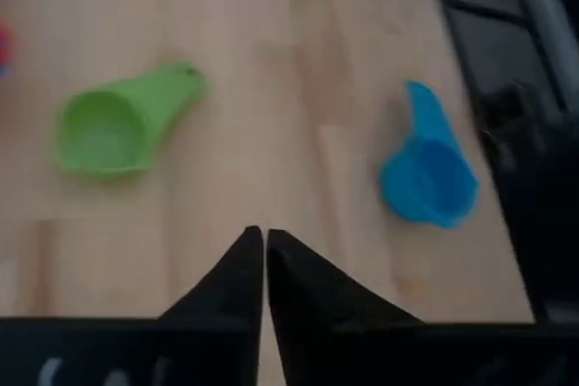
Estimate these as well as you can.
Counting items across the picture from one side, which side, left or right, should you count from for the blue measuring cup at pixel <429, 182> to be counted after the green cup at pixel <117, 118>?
left
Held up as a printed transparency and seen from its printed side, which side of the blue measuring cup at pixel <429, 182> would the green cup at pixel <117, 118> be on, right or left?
left
